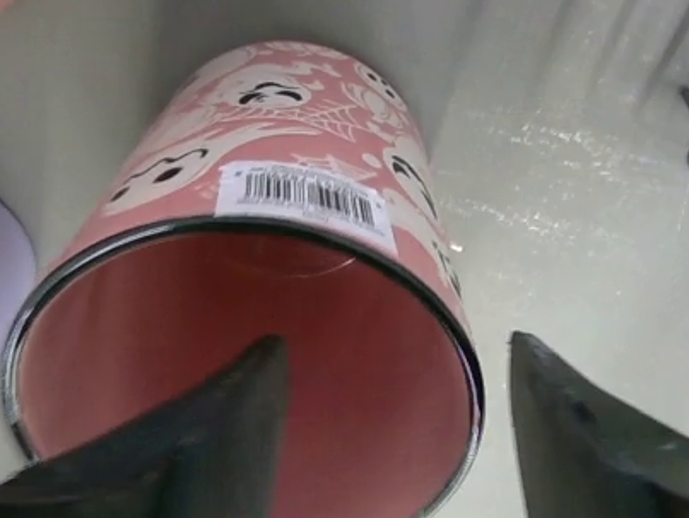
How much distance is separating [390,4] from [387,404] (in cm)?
11.5

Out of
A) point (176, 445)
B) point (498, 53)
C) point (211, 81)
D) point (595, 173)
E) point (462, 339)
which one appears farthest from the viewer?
point (595, 173)

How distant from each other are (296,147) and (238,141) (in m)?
0.011

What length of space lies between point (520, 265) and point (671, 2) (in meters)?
0.099

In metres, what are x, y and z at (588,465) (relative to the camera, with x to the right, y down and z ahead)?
(0.031, 0.027, 0.083)

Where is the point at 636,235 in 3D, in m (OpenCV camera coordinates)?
(0.106, -0.009, 0.235)

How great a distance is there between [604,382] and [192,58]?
201mm

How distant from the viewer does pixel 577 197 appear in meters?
0.227

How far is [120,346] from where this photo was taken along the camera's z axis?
15.6 centimetres

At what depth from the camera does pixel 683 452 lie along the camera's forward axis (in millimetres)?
79

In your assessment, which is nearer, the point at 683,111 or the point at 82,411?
the point at 82,411

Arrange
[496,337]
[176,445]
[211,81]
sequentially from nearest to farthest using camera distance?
[176,445] → [211,81] → [496,337]

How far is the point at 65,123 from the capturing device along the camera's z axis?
0.216 meters

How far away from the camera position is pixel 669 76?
0.670ft

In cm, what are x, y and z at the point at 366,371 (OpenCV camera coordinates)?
(0.6, 2.9, 17.2)

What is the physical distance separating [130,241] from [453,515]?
10.13 inches

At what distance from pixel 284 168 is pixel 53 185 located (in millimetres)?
139

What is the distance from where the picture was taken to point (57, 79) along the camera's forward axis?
20.9cm

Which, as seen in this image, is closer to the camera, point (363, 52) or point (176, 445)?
point (176, 445)

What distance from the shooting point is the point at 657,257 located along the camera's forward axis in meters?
0.239

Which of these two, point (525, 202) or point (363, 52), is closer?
point (363, 52)

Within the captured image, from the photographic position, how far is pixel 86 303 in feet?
0.470

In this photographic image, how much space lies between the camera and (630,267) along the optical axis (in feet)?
0.793
